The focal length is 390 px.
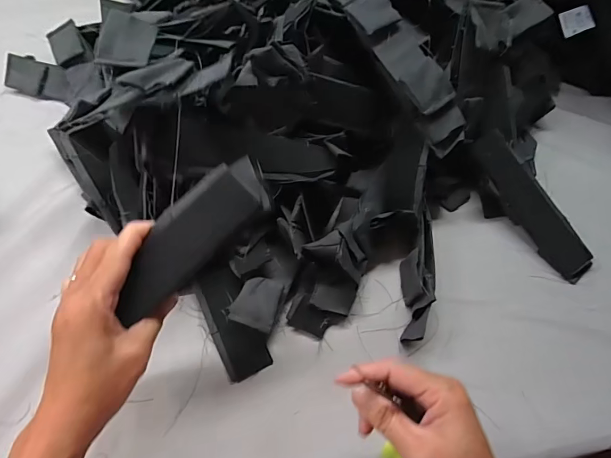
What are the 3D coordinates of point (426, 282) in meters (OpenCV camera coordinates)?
(0.124, 0.055, 0.392)

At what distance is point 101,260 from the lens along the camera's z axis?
0.278 meters

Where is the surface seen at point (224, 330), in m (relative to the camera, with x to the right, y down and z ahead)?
(-0.081, 0.104, 0.405)

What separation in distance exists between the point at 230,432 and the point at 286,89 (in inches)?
13.10

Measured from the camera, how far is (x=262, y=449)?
0.360 meters

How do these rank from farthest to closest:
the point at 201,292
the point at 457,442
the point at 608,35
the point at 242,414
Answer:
the point at 608,35, the point at 201,292, the point at 242,414, the point at 457,442

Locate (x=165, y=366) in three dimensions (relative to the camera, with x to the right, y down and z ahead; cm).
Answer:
(-13.6, 13.5, 39.4)

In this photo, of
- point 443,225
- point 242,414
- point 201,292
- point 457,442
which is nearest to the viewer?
point 457,442

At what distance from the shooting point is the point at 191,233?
29.3cm

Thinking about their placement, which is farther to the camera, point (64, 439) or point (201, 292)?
point (201, 292)

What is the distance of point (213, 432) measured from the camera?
14.54 inches

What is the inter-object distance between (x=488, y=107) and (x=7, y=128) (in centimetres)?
64.8

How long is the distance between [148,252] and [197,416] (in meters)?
0.181

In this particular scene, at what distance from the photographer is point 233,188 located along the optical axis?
29.5 cm

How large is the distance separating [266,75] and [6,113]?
1.418 ft

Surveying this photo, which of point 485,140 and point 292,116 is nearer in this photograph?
point 292,116

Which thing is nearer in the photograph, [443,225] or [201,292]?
[201,292]

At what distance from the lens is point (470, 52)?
1.351 feet

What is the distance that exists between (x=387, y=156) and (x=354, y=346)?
221 millimetres

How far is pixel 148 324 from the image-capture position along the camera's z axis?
29.1 centimetres

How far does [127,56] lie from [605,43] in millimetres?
624

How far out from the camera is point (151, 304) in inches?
11.45

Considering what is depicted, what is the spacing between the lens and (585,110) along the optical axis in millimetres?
601
